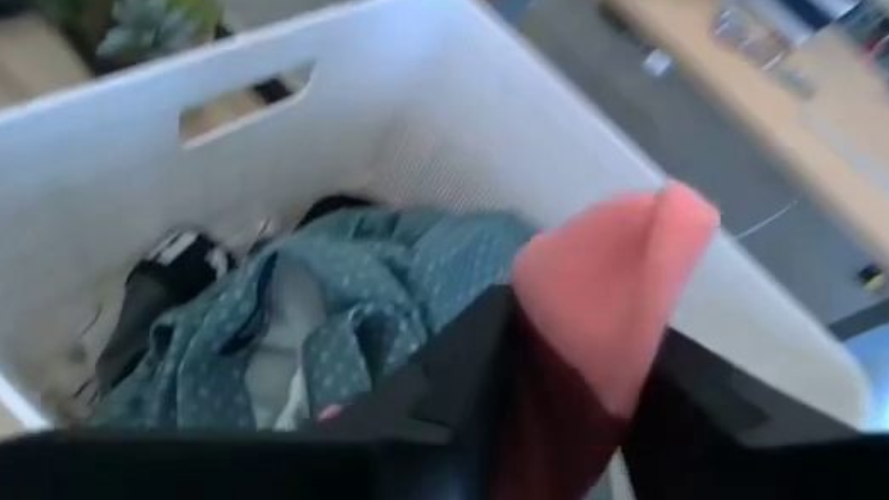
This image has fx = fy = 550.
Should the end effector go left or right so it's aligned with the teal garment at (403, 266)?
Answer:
left
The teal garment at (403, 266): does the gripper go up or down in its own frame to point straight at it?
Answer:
down
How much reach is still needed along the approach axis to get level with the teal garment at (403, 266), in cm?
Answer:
15.8
